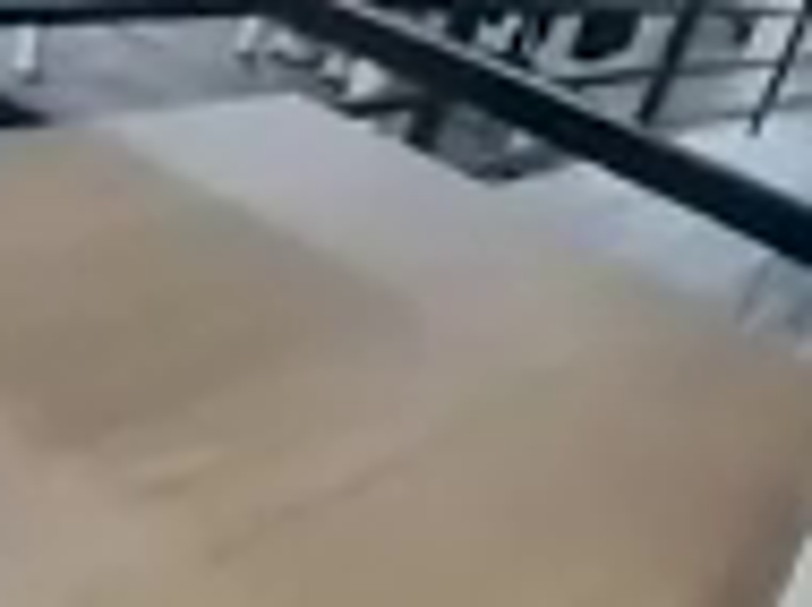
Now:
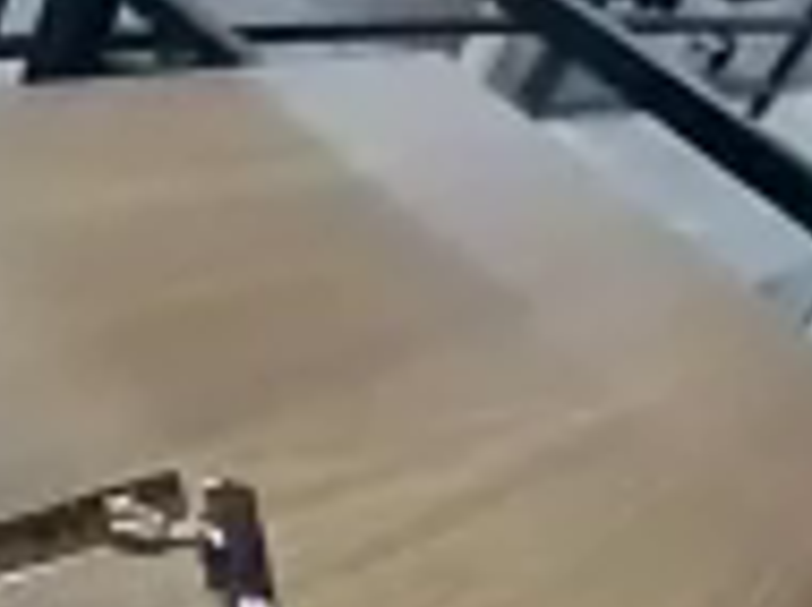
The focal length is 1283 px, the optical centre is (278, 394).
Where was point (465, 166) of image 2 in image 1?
[335, 188]
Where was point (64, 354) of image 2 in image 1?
out of view
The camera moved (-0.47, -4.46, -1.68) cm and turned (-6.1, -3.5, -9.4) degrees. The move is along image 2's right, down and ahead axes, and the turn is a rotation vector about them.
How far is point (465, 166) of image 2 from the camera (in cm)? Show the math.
Match in image 1: (335, 188)
Lens distortion: small
Corrected for the turn = (335, 188) rotated by (6.1, 3.5, 9.4) degrees = (461, 63)
Disparity in y = 63 − 166 = -103 px
Pixels from centre = 63 − 394 = -331 px
Depth = (focal length × move down − pixels from centre × move ahead) / disparity = (1283 × (-4.46) − (-331) × (-1.68)) / (-103) = (-5722.18 − 556.08) / (-103) = -6278.26 / (-103) = 61.0 cm
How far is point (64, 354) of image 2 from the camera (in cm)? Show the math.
Match in image 1: out of view, so can't triangulate
Estimated depth ≈ 38.4 cm
